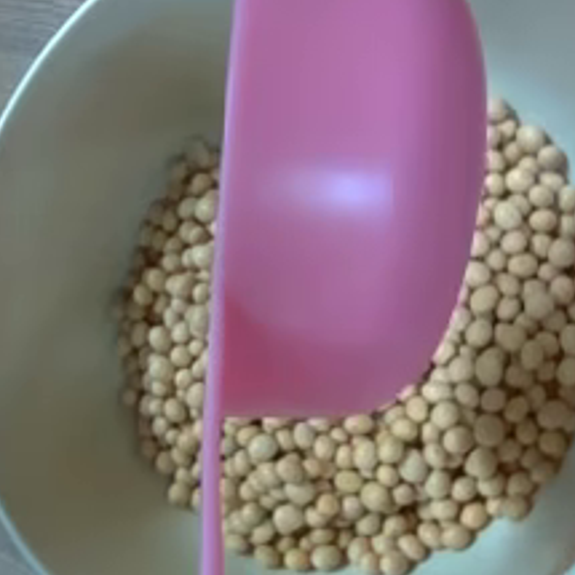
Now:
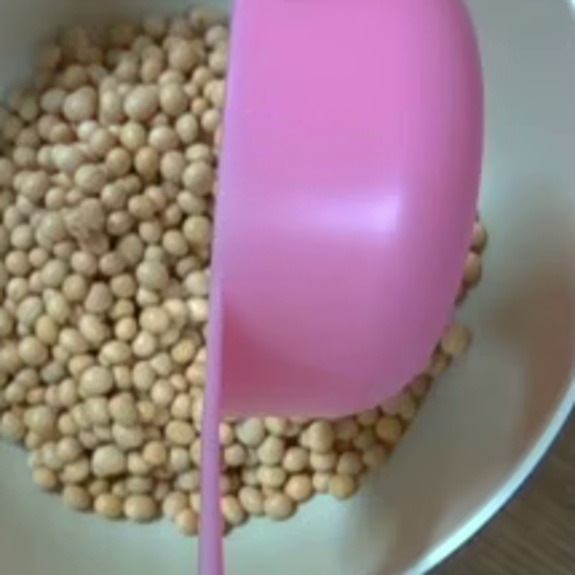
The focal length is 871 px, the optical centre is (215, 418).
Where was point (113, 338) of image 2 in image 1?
hidden
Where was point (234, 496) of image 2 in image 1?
[412, 532]
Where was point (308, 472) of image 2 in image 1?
[480, 499]
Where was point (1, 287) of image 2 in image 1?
[170, 380]
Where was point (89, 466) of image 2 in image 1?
[273, 526]
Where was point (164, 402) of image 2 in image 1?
[327, 456]
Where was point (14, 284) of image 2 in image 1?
[180, 375]
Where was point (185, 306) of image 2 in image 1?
hidden
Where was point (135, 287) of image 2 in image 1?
hidden
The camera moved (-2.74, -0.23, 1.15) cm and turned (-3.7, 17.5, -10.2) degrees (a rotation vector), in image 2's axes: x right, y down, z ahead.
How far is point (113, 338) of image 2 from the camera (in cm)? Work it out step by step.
Same point in image 1: hidden, so can't triangulate
Estimated depth ≈ 20.7 cm
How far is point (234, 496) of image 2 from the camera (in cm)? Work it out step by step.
Same point in image 1: (412, 532)
Lens distortion: small
With the camera's turn undone = (412, 532) rotated by (3.7, -17.5, 10.2) degrees = (126, 482)
Shift in x = 126 - 234 = -108 px
Pixels from centre = 126 - 215 = -89 px
Depth = (focal length × move right - pixels from centre × move ahead) / shift = (871 × (-2.74) - (-89) × 1.15) / (-108) = (-2386.54 - (-102.35)) / (-108) = -2284.19 / (-108) = 21.1 cm
